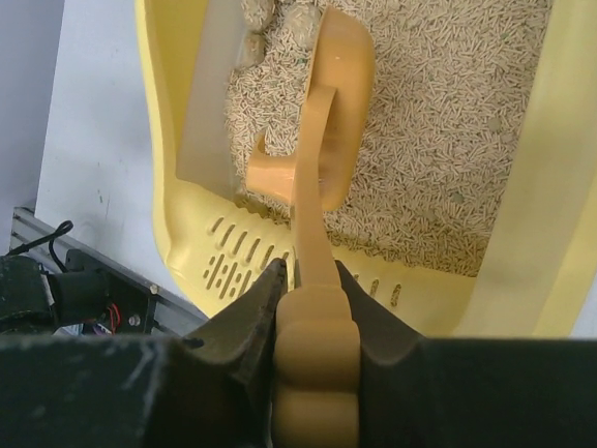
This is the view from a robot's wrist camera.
1. does pixel column 142, row 333 sit further than 30 centimeters away from the lens
Yep
2. For this image, determine the depth of pixel column 220, row 252.
~26.4 centimeters
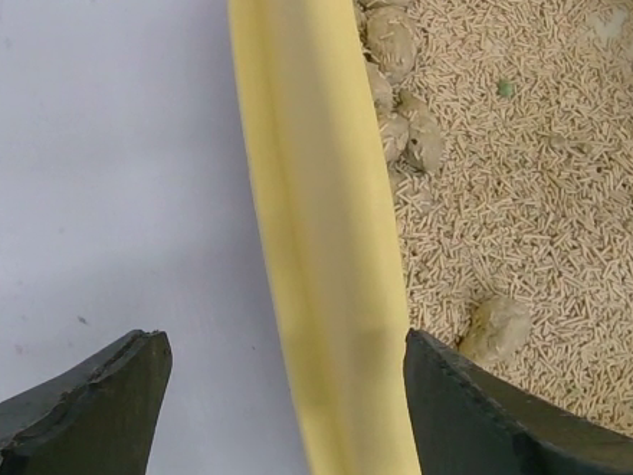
3. does pixel column 91, row 362 sit further than 20 centimeters away from the lens
Nope
4. For this image, determine the depth of pixel column 533, row 406.
~9.3 centimeters
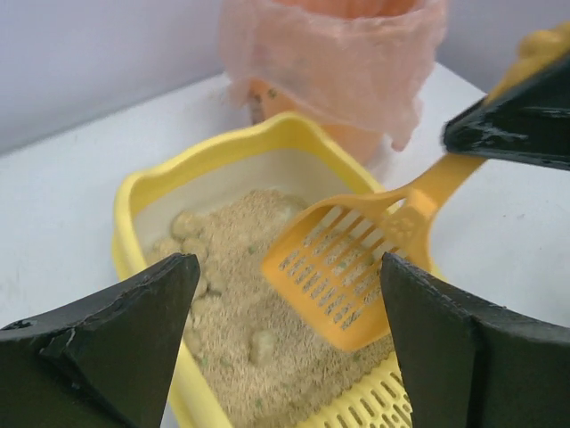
5. does pixel column 322, row 97 sit further than 70 centimeters away from the lens
Nope
6. For this image, determine the depth of pixel column 111, row 24.
~52.1 centimeters
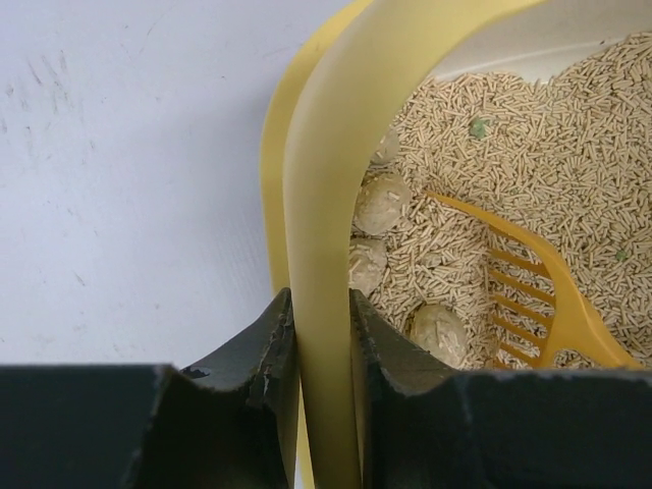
7. does pixel column 517, row 366 sit further than 40 centimeters away from the lens
Nope
8. For this image, determine the depth of pixel column 336, row 230.
~9.2 centimeters
